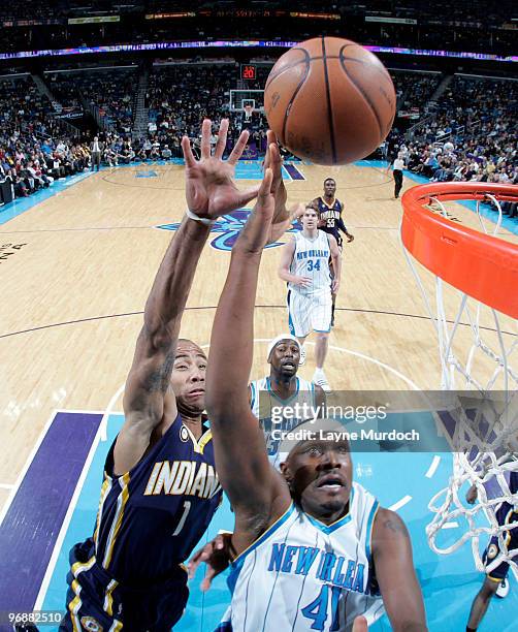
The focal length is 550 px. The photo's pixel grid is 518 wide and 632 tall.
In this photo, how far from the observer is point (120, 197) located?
1580 cm

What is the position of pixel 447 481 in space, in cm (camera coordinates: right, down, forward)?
(150, 132, 441)

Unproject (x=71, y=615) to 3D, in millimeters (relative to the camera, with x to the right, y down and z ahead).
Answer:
(-805, 1288, 2381)

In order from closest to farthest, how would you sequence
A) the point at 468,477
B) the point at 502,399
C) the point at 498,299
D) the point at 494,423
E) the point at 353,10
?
1. the point at 498,299
2. the point at 468,477
3. the point at 494,423
4. the point at 502,399
5. the point at 353,10

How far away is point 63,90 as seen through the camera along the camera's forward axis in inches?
1199

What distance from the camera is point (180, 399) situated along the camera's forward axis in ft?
8.48

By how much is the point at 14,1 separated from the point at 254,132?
54.6 feet

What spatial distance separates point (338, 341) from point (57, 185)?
14.1m

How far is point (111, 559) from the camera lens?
2.27 meters

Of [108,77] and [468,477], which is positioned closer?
[468,477]

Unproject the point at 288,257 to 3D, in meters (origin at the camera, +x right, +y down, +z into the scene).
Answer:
(0.30, -0.60, 5.74)

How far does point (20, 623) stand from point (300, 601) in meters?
2.36

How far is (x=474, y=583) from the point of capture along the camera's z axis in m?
3.55

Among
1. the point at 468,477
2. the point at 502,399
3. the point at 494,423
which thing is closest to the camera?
the point at 468,477

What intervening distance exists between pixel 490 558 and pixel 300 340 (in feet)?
10.8

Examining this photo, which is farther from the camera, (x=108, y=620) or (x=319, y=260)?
(x=319, y=260)

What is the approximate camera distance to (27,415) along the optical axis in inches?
205

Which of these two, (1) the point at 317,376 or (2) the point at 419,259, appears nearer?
(2) the point at 419,259

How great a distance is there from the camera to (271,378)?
12.8 ft

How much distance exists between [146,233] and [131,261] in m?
2.12

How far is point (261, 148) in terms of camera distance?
26.3 metres

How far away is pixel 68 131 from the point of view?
26578 millimetres

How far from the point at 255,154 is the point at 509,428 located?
24437 mm
